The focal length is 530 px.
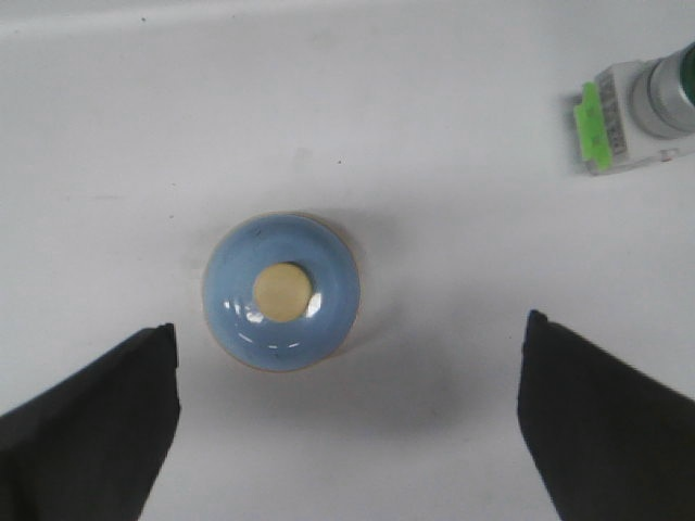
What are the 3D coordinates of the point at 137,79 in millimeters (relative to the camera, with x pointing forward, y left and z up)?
(228, 90, 67)

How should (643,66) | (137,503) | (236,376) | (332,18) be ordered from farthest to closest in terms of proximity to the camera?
1. (332,18)
2. (236,376)
3. (643,66)
4. (137,503)

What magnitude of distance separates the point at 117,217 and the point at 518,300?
0.174 meters

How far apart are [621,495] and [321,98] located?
0.630 feet

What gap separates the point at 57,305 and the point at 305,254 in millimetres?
105

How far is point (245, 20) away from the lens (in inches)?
9.31

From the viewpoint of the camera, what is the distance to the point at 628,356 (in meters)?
0.238

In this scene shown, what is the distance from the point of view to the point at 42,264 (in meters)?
0.215

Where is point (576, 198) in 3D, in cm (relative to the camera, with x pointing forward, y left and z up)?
(24.3, -10.3, 1.7)

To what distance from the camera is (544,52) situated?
24.9 centimetres

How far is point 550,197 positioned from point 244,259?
0.461 feet

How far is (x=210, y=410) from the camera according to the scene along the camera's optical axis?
0.712ft

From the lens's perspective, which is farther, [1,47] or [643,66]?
[1,47]

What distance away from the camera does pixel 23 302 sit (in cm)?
21.3

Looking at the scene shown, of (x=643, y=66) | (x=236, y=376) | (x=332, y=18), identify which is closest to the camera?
(x=643, y=66)

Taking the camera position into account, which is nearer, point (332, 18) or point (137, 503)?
point (137, 503)

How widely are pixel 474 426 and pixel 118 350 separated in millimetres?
169

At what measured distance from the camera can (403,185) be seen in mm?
235

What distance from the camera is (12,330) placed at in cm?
21.1

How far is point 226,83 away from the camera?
232mm

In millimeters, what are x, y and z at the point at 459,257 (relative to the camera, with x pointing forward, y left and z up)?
(235, -49, -9)

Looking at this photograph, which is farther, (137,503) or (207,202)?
(207,202)

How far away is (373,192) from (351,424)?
99mm
